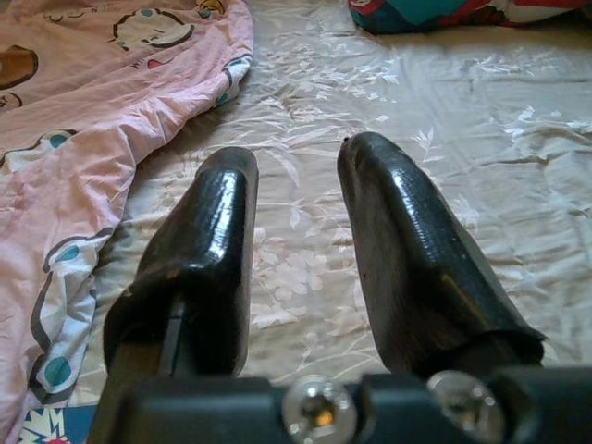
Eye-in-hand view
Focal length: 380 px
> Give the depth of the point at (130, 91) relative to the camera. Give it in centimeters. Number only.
66.9
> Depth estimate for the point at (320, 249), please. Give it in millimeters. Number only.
484
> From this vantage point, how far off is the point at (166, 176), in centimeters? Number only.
55.4
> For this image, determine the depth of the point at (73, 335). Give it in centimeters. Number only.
37.3
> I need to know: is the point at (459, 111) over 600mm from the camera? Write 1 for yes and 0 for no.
1
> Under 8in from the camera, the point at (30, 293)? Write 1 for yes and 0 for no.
0
